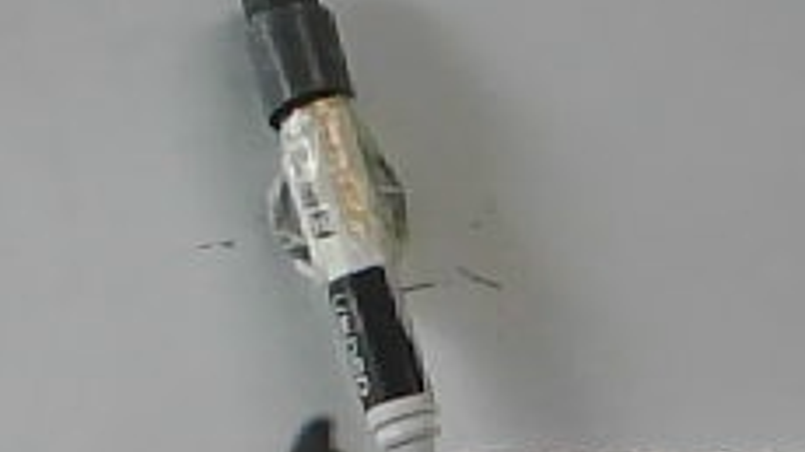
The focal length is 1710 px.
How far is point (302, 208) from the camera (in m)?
0.365
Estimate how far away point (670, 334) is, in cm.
37.8
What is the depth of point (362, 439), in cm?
37.6
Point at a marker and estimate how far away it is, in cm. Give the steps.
Position in the image: (330, 180)
Edge pixels: (309, 255), (393, 230)
Apparent size = √((393 - 309)² + (255 - 230)²) = 88 px
Physical size ≈ 1.8 cm
Depth = focal length × physical size / apparent size = 1710 × 1.8 / 88 = 35.0 cm
